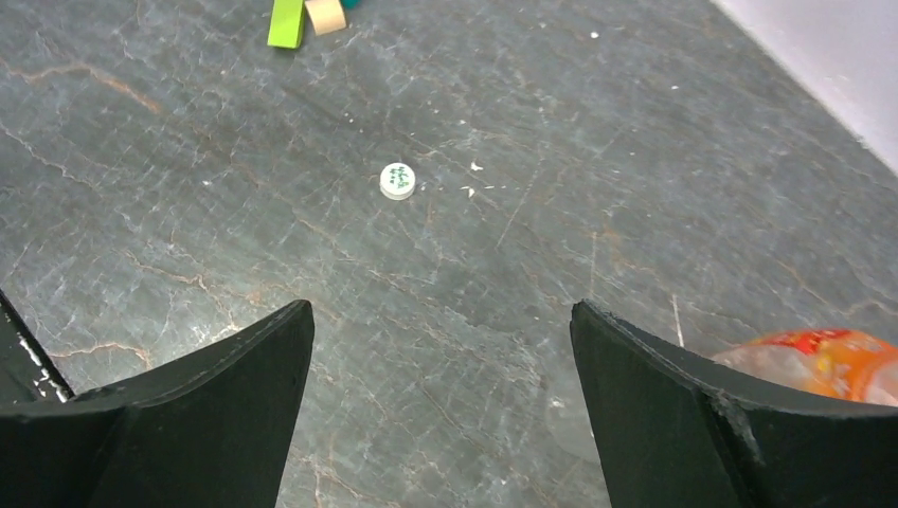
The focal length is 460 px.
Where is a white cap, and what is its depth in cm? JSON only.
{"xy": [397, 175], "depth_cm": 38.6}
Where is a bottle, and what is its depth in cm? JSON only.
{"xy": [837, 364], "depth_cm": 26.4}
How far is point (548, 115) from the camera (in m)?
0.434
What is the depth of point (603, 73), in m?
0.456
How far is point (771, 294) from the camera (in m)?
0.415
